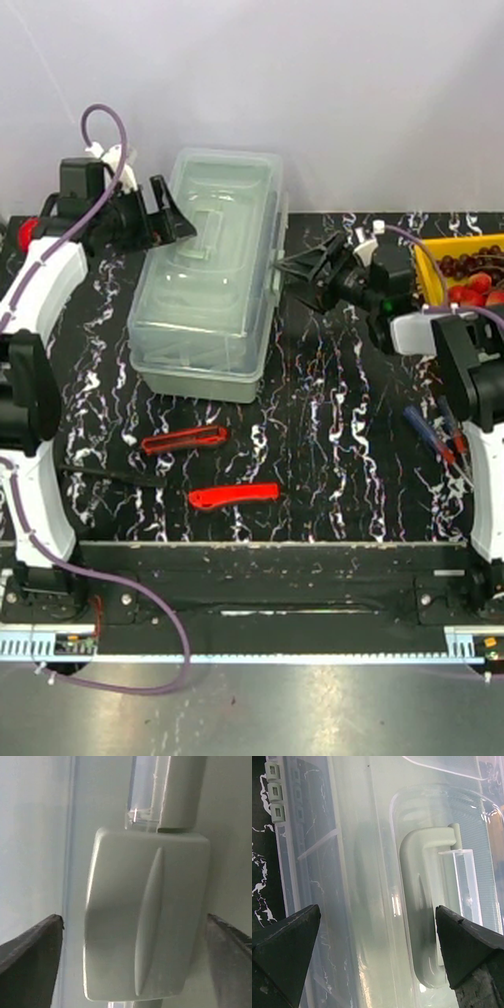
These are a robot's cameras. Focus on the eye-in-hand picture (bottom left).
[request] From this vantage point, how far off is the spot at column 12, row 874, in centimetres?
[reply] Estimated at 15.0 centimetres.
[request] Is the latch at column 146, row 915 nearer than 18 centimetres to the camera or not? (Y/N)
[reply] Y.
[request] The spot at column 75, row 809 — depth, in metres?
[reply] Somewhere near 0.142 metres.
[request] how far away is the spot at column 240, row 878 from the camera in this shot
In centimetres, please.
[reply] 15.4 centimetres or so.
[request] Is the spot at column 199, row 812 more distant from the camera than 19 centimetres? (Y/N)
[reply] N.
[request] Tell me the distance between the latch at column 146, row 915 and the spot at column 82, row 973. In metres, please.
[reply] Estimated: 0.066 metres.
